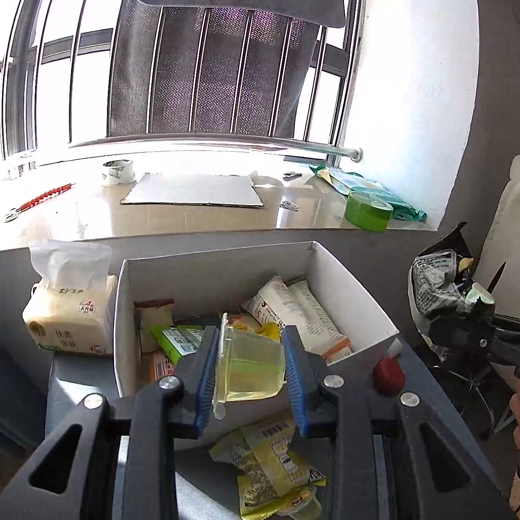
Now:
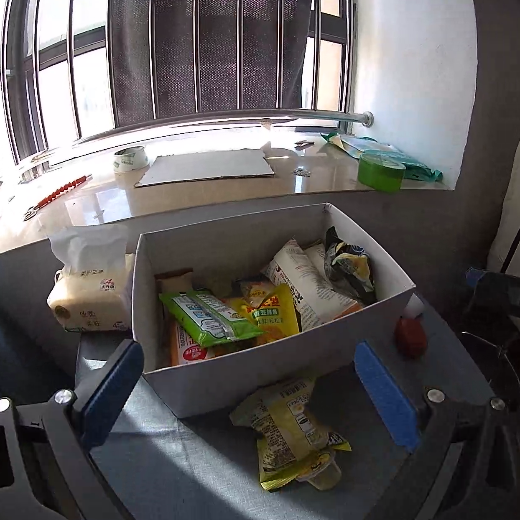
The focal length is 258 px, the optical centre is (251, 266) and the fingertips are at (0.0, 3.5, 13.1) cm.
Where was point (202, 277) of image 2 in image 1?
[183, 309]
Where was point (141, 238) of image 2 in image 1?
[124, 264]
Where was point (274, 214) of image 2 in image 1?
[260, 250]
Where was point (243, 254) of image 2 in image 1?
[226, 287]
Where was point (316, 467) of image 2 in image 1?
[297, 502]
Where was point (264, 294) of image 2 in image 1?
[246, 329]
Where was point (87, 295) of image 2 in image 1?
[64, 315]
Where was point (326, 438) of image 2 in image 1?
[307, 475]
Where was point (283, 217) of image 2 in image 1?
[268, 252]
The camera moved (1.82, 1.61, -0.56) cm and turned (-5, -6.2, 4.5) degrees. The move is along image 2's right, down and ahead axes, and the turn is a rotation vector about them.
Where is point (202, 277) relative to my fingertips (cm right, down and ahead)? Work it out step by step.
In image 1: (183, 309)
Lens distortion: too large to triangulate
Depth by eye: about 38.6 cm
Right of the camera = (x - centre x) * depth / focal length = (202 - 251) * 38.6 / 258 = -7.3 cm
Down from the camera = (y - centre y) * depth / focal length = (277 - 266) * 38.6 / 258 = 1.6 cm
From the fingertips = (right, down, depth) - fingertips = (-7.3, 1.6, 38.6) - (0.0, 3.5, 13.1) = (-7.3, -1.9, 25.5) cm
Between the fingers? no
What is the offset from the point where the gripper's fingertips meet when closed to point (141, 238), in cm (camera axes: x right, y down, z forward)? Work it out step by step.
In image 1: (124, 264)
Lens distortion: too large to triangulate
Depth by eye: about 30.7 cm
Right of the camera: about -14.0 cm
Down from the camera: about -3.7 cm
From the fingertips = (right, down, depth) - fingertips = (-14.0, -3.7, 30.7) - (0.0, 3.5, 13.1) = (-14.0, -7.2, 17.6) cm
Between the fingers? no
